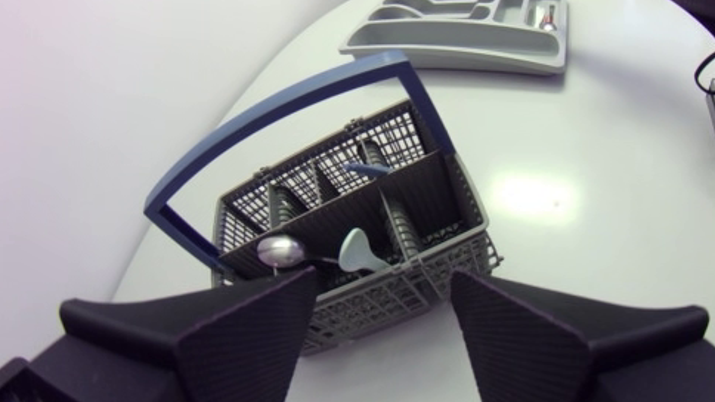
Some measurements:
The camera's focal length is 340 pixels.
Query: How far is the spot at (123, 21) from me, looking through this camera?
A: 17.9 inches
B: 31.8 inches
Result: A
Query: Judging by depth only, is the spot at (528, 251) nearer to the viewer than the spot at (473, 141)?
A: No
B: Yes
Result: B
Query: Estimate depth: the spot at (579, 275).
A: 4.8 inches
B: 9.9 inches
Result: B
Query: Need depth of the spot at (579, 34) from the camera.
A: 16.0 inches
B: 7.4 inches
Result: A
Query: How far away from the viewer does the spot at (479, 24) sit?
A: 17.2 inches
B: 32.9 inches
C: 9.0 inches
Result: A
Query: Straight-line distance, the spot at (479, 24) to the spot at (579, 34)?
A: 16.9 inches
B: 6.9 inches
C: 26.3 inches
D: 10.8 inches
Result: B
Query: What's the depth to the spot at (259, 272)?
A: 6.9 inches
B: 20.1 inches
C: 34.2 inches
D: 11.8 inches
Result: D
